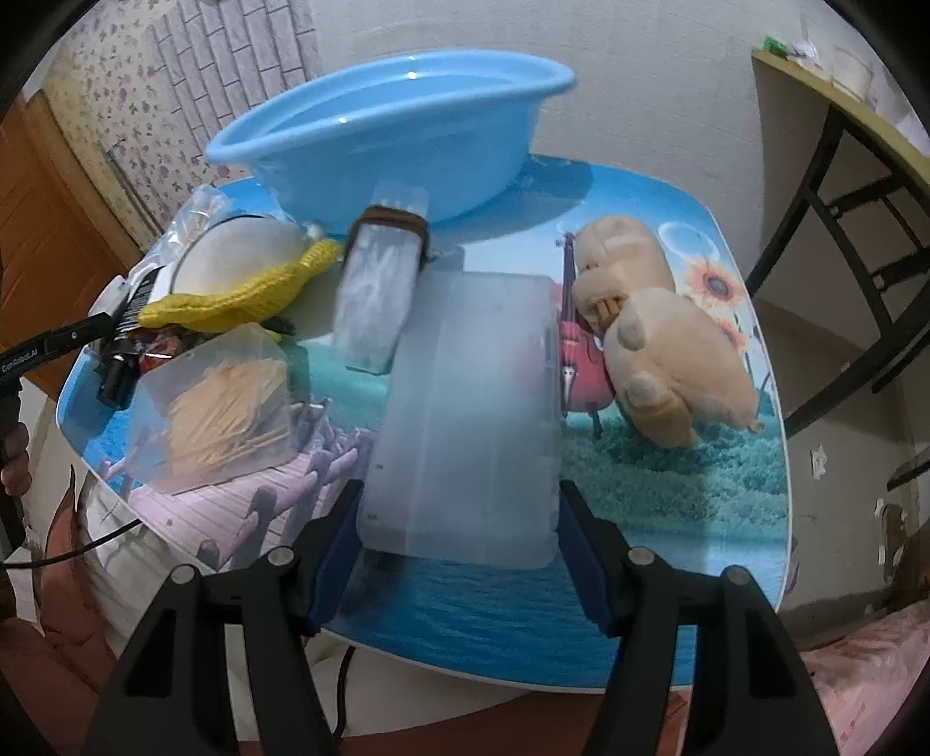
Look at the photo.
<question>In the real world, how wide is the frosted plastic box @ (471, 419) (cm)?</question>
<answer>5.9 cm, roughly.</answer>
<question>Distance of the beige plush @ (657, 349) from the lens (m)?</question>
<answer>It's about 0.107 m away.</answer>
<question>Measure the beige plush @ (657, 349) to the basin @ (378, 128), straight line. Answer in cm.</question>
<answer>It comes to 14.3 cm.</answer>
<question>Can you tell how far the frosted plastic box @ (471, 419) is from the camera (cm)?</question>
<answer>Its depth is about 11.5 cm.</answer>
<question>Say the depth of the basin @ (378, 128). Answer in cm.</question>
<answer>It's roughly 12.1 cm from the lens.</answer>
